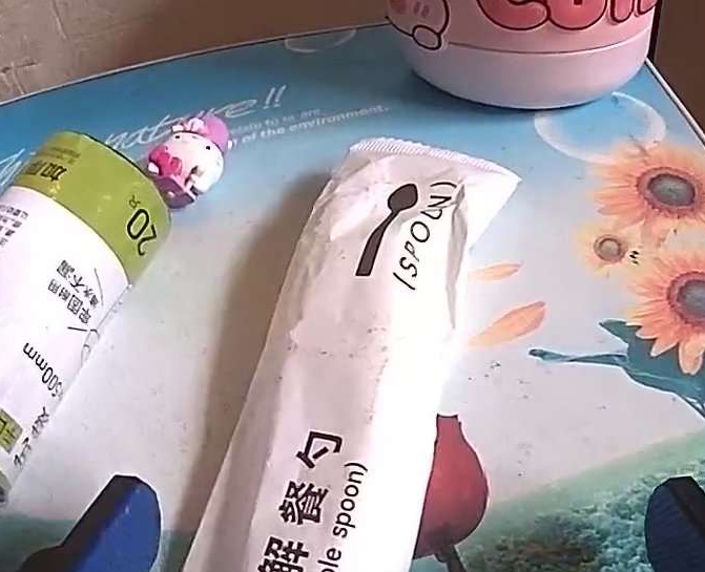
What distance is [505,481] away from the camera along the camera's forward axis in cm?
13.1

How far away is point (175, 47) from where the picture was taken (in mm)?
822

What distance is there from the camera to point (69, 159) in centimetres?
15.9

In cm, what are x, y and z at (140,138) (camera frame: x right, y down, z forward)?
(-8.9, -6.2, 25.4)

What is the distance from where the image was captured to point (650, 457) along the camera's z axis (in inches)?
5.06

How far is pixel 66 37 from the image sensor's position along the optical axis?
0.80 m

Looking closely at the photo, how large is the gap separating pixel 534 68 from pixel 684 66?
776 millimetres

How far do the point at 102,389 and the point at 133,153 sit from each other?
11.7 cm

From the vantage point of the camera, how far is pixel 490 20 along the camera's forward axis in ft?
0.63

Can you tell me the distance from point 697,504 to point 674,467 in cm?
3.8

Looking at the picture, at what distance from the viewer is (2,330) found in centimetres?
12.6

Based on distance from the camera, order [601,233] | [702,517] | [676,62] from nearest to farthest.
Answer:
[702,517]
[601,233]
[676,62]

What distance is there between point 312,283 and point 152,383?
0.05 metres

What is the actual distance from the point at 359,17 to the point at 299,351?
752 millimetres

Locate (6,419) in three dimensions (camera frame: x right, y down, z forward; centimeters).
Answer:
(-7.3, 2.7, 12.0)

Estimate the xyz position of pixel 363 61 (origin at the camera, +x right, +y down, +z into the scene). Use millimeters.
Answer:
(4, -98, 268)

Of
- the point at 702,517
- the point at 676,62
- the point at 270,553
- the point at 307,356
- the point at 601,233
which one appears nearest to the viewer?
the point at 702,517

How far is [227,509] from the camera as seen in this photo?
12.6 centimetres

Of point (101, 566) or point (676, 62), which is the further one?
point (676, 62)

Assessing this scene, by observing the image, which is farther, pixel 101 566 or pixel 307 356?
pixel 307 356

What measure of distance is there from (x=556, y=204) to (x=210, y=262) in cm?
10.7

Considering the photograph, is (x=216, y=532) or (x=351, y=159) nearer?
(x=216, y=532)

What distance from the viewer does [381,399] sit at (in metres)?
0.13
